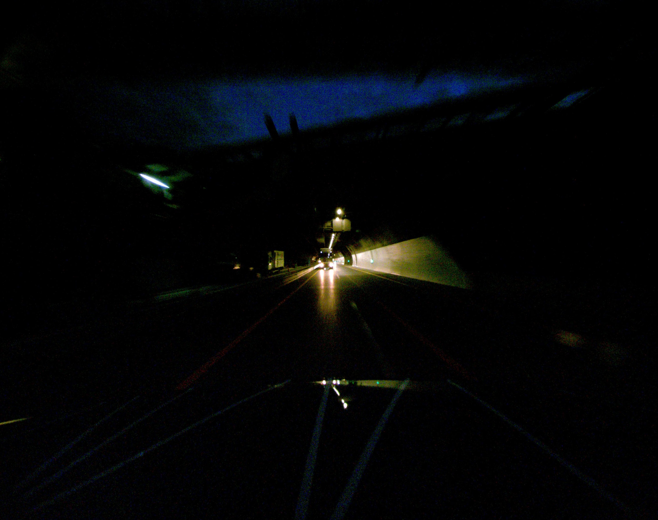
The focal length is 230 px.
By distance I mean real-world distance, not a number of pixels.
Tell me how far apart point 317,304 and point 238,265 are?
11.9 metres

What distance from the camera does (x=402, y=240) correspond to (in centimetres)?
1956

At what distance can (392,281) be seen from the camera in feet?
55.6

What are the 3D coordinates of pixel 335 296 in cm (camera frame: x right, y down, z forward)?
(26, 158, 1073)

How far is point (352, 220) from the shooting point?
2905 centimetres

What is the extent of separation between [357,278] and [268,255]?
1198cm

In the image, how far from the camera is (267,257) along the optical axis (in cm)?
2676

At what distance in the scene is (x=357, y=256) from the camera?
53.4 metres

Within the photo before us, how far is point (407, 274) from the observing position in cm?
1880

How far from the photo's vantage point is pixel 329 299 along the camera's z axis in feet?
33.0

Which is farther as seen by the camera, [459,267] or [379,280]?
[379,280]

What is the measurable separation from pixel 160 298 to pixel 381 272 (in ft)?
69.5

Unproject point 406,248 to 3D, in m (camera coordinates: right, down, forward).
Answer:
(6.32, -1.19, 19.10)

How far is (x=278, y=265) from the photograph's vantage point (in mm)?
30508

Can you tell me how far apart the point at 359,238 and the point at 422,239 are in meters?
22.1

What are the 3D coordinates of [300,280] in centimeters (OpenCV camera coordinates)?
(-264, 154, 2028)

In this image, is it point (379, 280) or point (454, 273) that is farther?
point (379, 280)

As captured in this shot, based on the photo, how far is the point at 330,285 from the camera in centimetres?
1541

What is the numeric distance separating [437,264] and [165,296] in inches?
604

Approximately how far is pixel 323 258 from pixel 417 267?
28.6 meters
